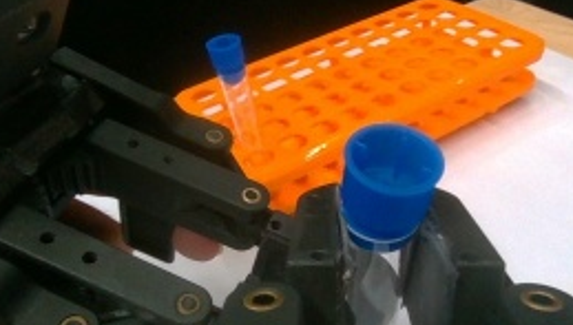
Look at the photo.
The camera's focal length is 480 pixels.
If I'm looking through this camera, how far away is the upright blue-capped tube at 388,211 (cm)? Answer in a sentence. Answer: Looking through the camera, the upright blue-capped tube at 388,211 is about 8 cm away.
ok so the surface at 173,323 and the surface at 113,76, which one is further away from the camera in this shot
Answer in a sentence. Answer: Of the pair the surface at 173,323 and the surface at 113,76, the one farther out is the surface at 113,76.
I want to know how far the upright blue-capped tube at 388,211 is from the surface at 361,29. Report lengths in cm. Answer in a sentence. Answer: The actual distance between the upright blue-capped tube at 388,211 and the surface at 361,29 is close to 33 cm.
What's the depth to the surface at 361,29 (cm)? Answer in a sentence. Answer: In camera coordinates, the surface at 361,29 has a depth of 39 cm.
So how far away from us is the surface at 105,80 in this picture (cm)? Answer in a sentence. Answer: The camera sees the surface at 105,80 at a depth of 14 cm.
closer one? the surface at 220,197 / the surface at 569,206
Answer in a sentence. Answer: Of the surface at 220,197 and the surface at 569,206, the lower depth value goes to the surface at 220,197.
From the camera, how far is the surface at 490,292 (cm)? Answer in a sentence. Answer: The surface at 490,292 lies at roughly 7 cm from the camera.
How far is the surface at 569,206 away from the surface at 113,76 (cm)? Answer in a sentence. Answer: The segment joining the surface at 569,206 and the surface at 113,76 has a length of 26 cm.
